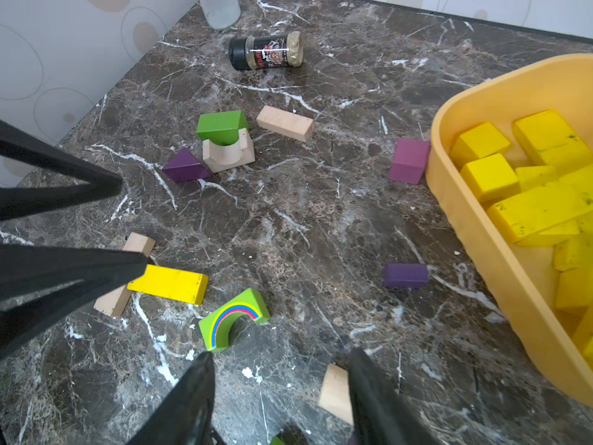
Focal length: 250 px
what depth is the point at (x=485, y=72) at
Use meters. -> Maybe 0.31 meters.
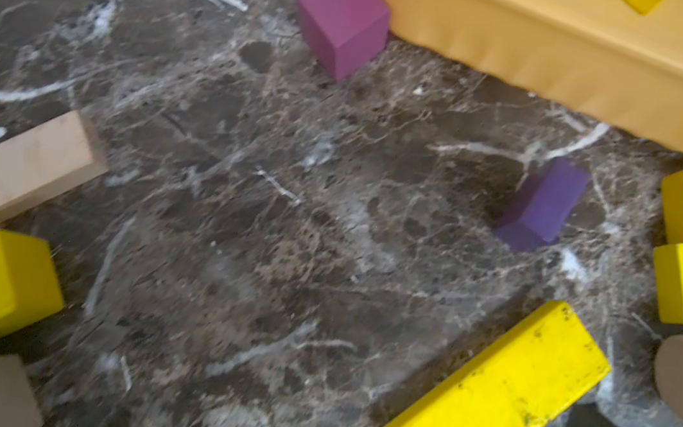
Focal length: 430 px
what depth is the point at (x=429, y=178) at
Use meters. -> Maybe 0.20 meters.
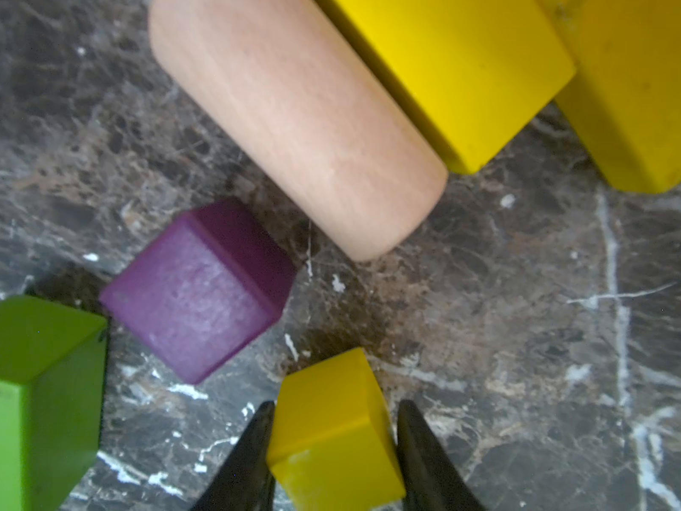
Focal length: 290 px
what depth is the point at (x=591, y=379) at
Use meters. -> Maybe 0.11 meters.
